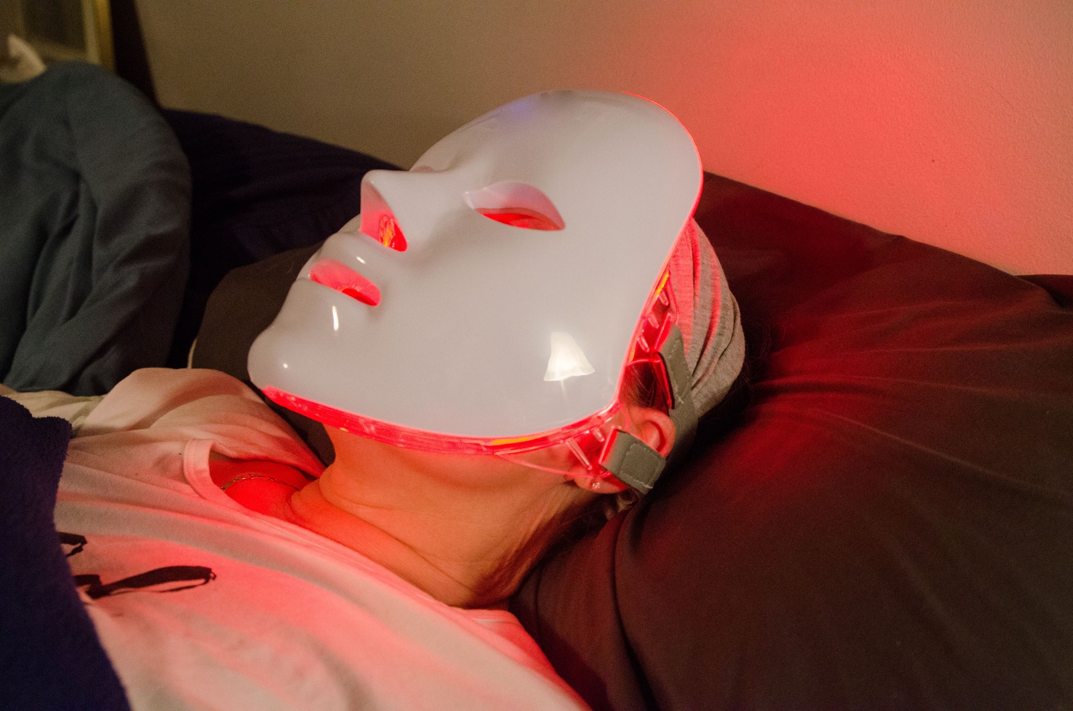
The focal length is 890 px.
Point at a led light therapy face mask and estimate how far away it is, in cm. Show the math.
Location: (503, 291)
Edge pixels: (288, 407), (699, 178)
Size in pixels = sqrt((699 - 288)**2 + (407 - 178)**2) = 470 px
Physical size ~ 20.5 cm
Distance from the camera = focal length * physical size / size in pixels = 890 * 20.5 / 470 = 38.8 cm
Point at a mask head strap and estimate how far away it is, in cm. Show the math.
Location: (682, 413)
Edge pixels: (628, 484), (679, 330)
Size in pixels = sqrt((679 - 628)**2 + (484 - 330)**2) = 162 px
Physical size ~ 7.9 cm
Distance from the camera = focal length * physical size / size in pixels = 890 * 7.9 / 162 = 43.4 cm
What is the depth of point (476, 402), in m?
0.373
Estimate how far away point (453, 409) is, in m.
0.374
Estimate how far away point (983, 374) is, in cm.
39.8
